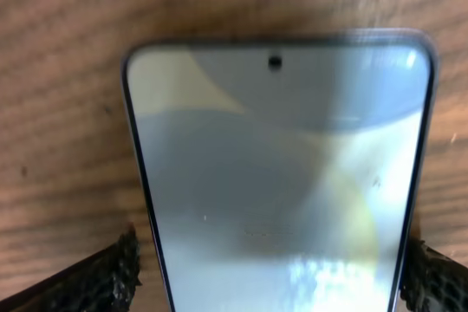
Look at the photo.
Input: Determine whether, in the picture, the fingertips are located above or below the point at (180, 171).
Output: Below
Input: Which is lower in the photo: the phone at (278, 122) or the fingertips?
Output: The fingertips
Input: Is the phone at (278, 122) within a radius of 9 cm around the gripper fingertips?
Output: Yes
